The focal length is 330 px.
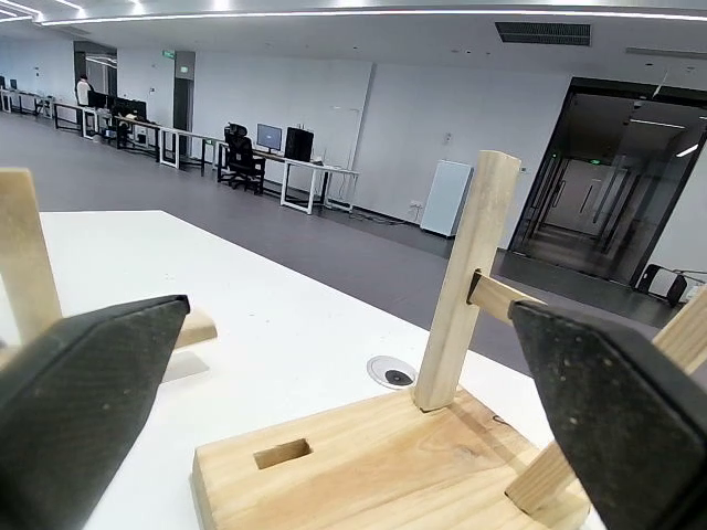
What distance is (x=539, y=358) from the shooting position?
0.08 metres

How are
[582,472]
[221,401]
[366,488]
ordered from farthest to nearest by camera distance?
[221,401] → [366,488] → [582,472]

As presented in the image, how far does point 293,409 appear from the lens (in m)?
0.28

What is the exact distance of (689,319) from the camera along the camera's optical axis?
156 millimetres

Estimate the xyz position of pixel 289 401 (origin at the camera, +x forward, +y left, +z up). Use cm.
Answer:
(28.4, 5.3, -10.0)

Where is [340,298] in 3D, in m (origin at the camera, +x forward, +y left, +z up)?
(0.514, 0.018, -0.022)

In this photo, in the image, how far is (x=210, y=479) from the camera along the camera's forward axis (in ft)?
0.60

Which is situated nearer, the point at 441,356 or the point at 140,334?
the point at 140,334

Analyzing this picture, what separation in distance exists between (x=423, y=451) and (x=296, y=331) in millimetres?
205

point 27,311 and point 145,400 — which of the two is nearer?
point 145,400

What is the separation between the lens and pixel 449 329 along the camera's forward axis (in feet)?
0.87

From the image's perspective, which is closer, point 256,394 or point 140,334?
point 140,334

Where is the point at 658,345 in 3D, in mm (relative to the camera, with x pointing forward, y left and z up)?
(163, -150, -30)

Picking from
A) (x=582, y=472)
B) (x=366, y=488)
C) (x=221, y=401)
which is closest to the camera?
(x=582, y=472)

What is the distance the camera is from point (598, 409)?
0.204ft

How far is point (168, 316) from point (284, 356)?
0.882 feet

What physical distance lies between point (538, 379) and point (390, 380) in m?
0.27

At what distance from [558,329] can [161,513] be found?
0.22m

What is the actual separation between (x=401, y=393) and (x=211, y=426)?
15.3cm

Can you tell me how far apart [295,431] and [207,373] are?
114 mm

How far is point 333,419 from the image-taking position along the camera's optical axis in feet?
0.81

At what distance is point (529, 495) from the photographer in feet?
0.69

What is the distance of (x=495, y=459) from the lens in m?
0.24
